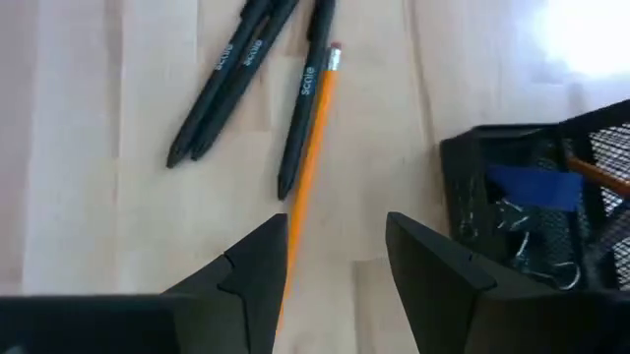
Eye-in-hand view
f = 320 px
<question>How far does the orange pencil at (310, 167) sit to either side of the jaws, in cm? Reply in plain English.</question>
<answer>Centering the tool tip on the orange pencil at (310, 167) calls for a sideways translation of 1.3 cm left.</answer>
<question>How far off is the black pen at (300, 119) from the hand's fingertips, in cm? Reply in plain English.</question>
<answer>The black pen at (300, 119) lies roughly 10.1 cm from the fingertips.</answer>
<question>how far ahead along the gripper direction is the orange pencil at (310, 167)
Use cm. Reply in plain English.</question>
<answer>Moving straight along its axis, the tool tip reaches the level of the orange pencil at (310, 167) after 8.6 cm.</answer>
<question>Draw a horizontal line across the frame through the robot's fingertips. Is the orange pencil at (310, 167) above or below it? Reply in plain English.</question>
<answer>In the frame, the orange pencil at (310, 167) is above the robot's fingertips.</answer>
